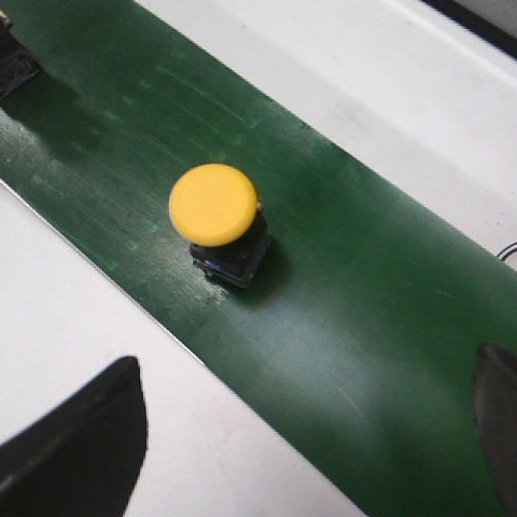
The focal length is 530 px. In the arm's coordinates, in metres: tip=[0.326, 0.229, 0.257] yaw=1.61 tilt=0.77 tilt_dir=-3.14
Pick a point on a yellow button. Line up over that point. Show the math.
Yellow button: at (214, 199)
Where the gripper would land: (307, 441)
Gap right in the image ≈ -0.038 m
Gap up in the image ≈ 0.093 m
Image right, in the arm's axes = (cos(yaw), sin(yaw)) = (cos(1.61), sin(1.61)) = (-0.039, 0.999)
Image up, in the arm's axes = (-sin(yaw), cos(yaw)) = (-0.999, -0.039)
Move = gap right * image right + gap up * image up = -0.038 * (-0.039, 0.999) + 0.093 * (-0.999, -0.039) = (-0.091, -0.042) m
Goal = tip + move = (0.326, 0.229) + (-0.091, -0.042) = (0.235, 0.187) m
Length of the move = sqrt((-0.091)^2 + (-0.042)^2) = 0.100 m
Lined up before the move (within 0.02 m)? 0.100 >= 0.02, so no
